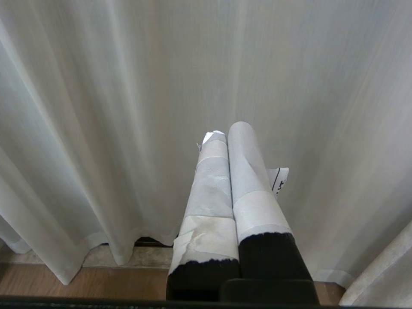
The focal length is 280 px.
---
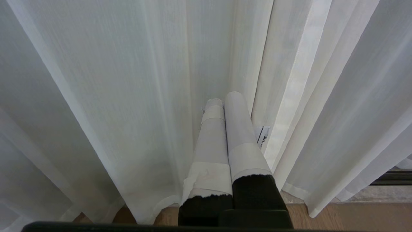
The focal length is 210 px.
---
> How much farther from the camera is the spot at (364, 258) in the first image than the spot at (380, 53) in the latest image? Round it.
27 cm.
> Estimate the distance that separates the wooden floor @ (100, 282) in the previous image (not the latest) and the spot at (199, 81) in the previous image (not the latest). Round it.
72 cm.
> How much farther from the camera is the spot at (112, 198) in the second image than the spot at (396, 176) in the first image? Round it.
29 cm.
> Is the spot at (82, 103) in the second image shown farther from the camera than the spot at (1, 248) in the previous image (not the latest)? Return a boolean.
False
